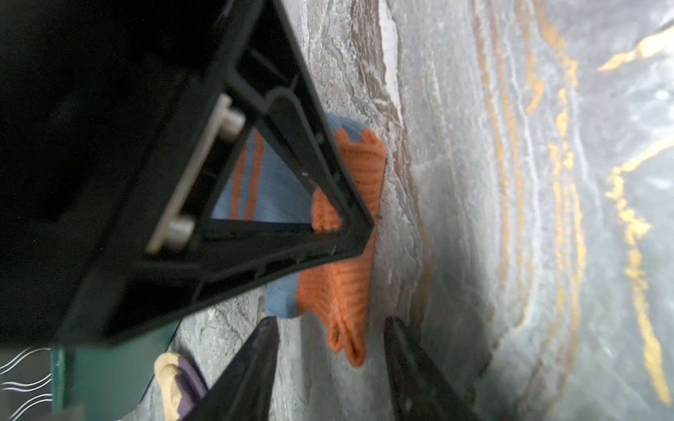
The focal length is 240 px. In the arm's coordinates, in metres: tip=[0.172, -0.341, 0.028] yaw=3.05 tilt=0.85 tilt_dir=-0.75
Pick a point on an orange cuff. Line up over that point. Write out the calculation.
Orange cuff: at (350, 276)
Going straight down, the gripper lands at: (330, 335)
Error right in the image ≈ 0.006 m
Error up in the image ≈ 0.022 m
Image right, in the arm's axes = (cos(yaw), sin(yaw)) = (cos(3.05), sin(3.05)) = (-0.996, 0.091)
Image up, in the arm's axes = (-sin(yaw), cos(yaw)) = (-0.091, -0.996)
Move = error right × image right + error up × image up = 0.006 × (-0.996, 0.091) + 0.022 × (-0.091, -0.996) = (-0.008, -0.021) m
New position = tip + move = (0.172, -0.341) + (-0.008, -0.021) = (0.164, -0.362) m
Distance to move = √((-0.008)² + (-0.021)²) = 0.022 m
Already lined up (within 0.02 m)? 0.022 ≥ 0.02, so no
